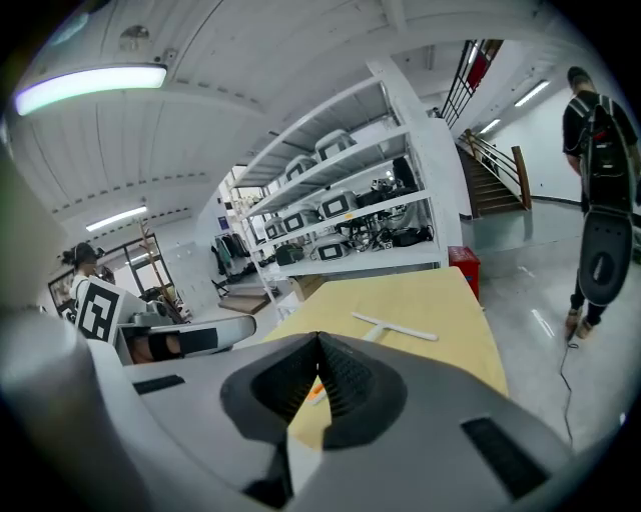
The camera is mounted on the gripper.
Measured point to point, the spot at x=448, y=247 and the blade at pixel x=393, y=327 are 1.21 metres apart.
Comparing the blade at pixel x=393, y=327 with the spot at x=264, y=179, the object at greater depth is the spot at x=264, y=179.
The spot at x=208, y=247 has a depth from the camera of 3.98 metres.
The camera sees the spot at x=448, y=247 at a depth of 1.05 metres.
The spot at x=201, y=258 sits 3.61 metres from the camera.
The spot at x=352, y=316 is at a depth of 0.43 metres.
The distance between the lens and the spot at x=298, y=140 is 1.21 metres.
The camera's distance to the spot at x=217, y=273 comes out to 4.11 metres.
